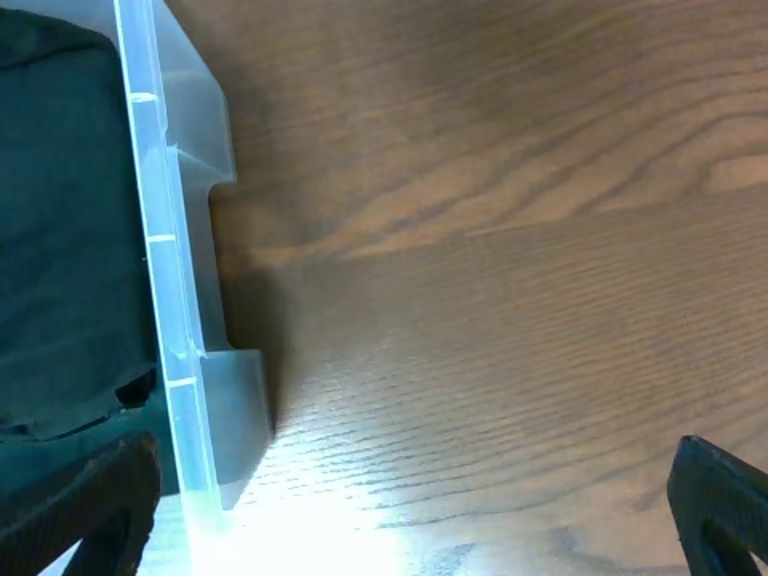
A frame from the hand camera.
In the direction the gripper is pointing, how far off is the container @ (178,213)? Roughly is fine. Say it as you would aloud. four inches
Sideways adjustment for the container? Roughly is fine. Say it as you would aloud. left: three inches
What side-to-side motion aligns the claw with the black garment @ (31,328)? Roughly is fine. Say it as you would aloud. left: seven inches
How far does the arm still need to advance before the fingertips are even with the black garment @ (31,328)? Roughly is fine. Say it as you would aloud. five inches
